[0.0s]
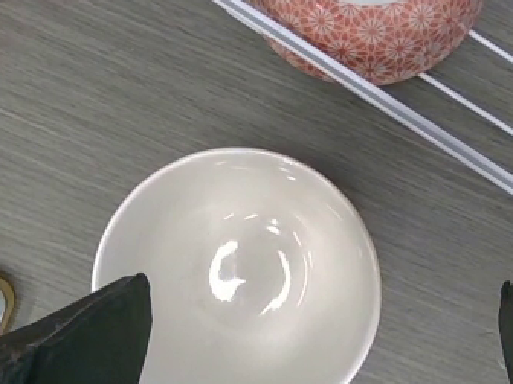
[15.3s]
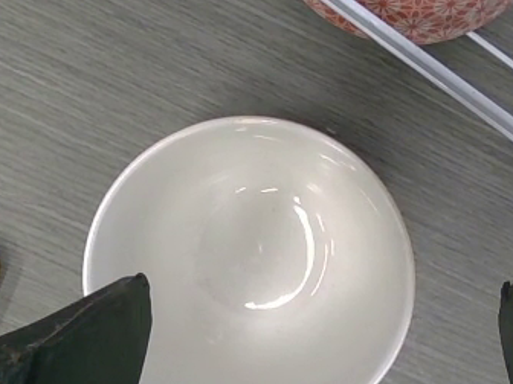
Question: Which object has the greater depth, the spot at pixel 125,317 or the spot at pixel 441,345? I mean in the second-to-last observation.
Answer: the spot at pixel 441,345

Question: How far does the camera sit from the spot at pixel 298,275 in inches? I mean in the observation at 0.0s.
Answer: approximately 11.5 inches

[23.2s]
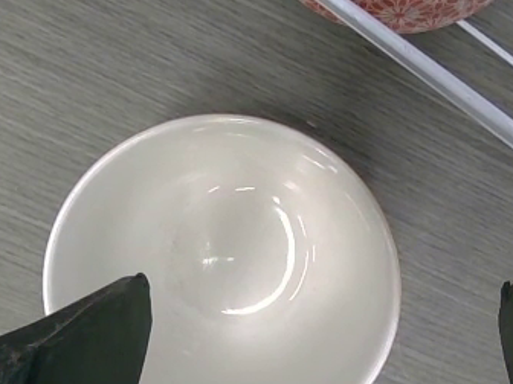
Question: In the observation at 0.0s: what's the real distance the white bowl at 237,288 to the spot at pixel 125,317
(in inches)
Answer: approximately 6.5 inches

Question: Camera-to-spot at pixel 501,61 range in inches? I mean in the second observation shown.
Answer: approximately 9.9 inches

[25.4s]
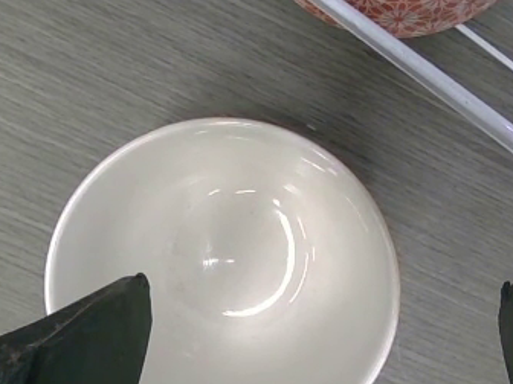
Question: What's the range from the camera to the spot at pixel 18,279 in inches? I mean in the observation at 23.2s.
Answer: approximately 10.6 inches

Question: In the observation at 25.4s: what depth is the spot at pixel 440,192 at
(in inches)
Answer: approximately 9.9 inches

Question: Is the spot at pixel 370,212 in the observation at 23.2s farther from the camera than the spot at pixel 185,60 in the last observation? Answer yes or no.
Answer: no

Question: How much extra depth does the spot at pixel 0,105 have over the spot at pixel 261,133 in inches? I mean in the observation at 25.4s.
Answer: approximately 2.5 inches

